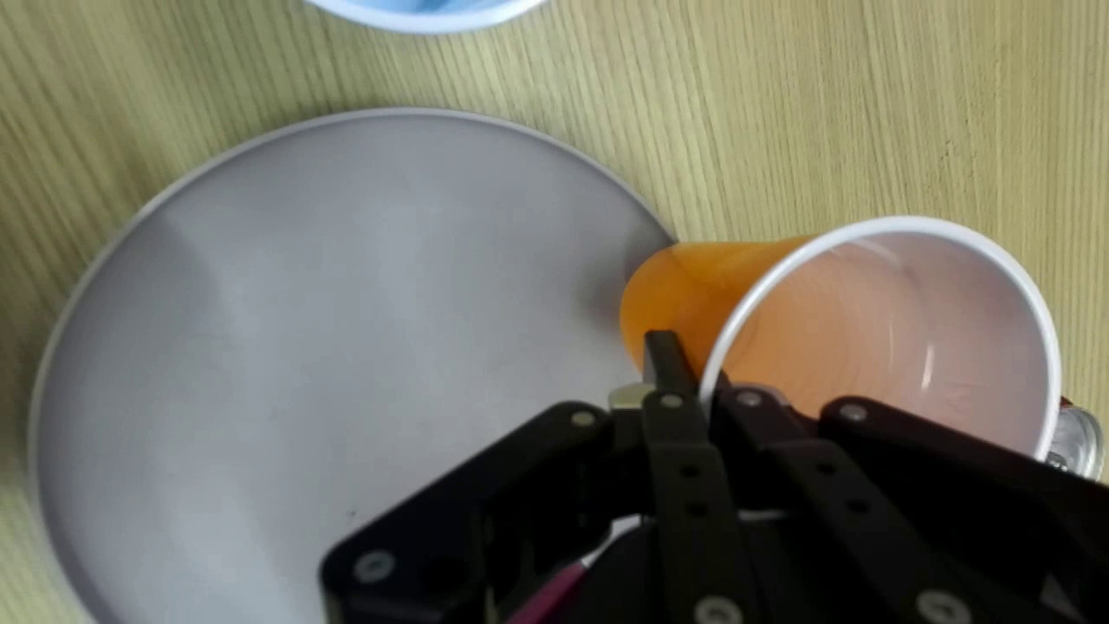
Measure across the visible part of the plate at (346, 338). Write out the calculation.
True size ≈ 23.8 cm
Opposite edges: (58, 551), (570, 151)
Size in the image = √((570 - 58)² + (551 - 151)²) = 650 px
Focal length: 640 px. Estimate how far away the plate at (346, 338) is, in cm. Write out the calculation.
Distance = focal length × true size / size in the image = 640 × 23.8 / 650 = 23.4 cm
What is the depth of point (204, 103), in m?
0.213
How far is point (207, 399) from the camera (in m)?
0.235
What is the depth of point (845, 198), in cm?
30.2
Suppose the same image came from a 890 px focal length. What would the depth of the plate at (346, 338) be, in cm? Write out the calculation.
Distance = focal length × true size / size in the image = 890 × 23.8 / 650 = 32.6 cm
